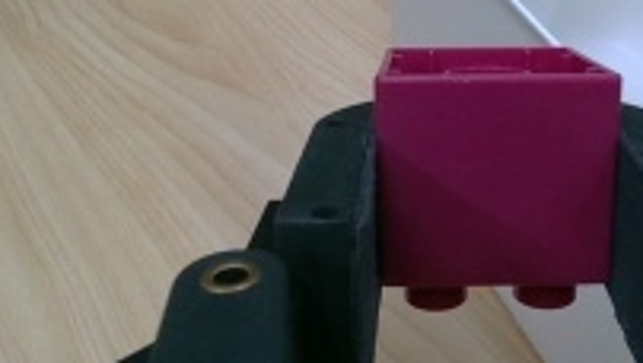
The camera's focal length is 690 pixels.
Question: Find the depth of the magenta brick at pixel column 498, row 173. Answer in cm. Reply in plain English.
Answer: The distance between the lens and the magenta brick at pixel column 498, row 173 is 8.8cm.

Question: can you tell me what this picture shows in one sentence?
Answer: a black gripper is holding a magenta toy brick with its studs pointing down, above a light wood-grain surface.

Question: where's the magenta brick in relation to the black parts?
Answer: it's held in between the two black gripper fingers.

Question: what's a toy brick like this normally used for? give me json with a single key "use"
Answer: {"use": "snapping together with other bricks to build things"}

